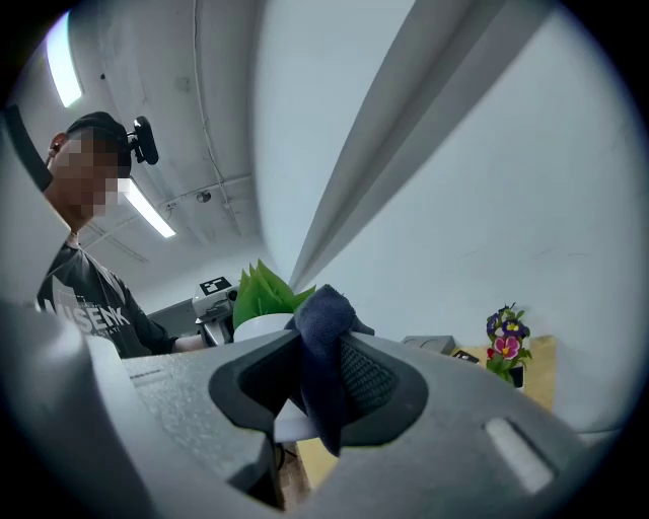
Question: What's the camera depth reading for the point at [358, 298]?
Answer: 0.908m

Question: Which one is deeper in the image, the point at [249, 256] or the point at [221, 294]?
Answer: the point at [249, 256]

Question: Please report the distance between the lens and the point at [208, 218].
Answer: 2.365m

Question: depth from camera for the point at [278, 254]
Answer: 1.927m

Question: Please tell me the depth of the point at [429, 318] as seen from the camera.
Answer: 0.495m

